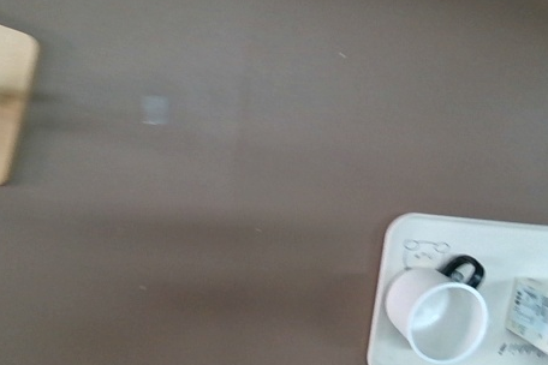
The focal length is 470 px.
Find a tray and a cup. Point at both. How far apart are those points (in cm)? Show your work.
Tray: at (512, 250), depth ≈ 59.9 cm
Cup: at (440, 312), depth ≈ 59.9 cm
Difference in the image plane ≈ 12.4 cm
Depth difference = 59.9 - 59.9 = 0.0 cm
Distance = sqrt(difference in the image plane^2 + depth difference^2) = sqrt(12.4^2 + 0.0^2) = 12.4 cm
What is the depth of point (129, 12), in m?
0.48
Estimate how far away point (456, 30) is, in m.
0.54
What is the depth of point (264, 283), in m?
0.56
